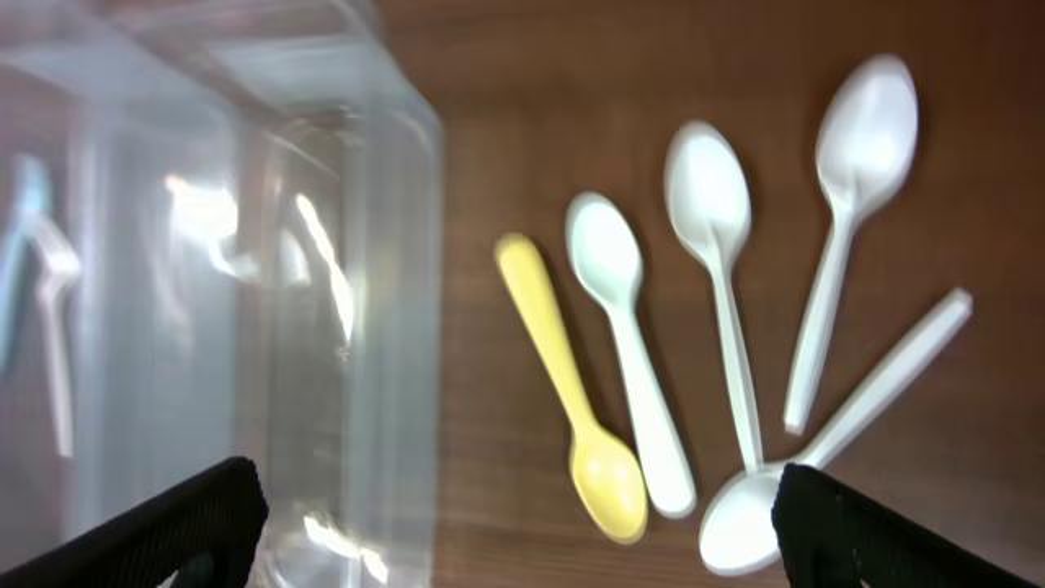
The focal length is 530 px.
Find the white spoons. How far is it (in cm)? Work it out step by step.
Pixel: (629, 353)
Endpoints: (583, 192), (690, 512)
Apparent size = √((690 − 583)² + (512 − 192)²) = 337 px
Actual size ≈ 16.8 cm
Distance = focal length × actual size / apparent size = 530 × 16.8 / 337 = 26.4 cm
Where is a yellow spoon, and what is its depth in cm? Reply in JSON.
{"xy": [570, 392], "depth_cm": 26.8}
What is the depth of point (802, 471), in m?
0.09
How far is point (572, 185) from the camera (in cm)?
27.9
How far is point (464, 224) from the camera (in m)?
0.29
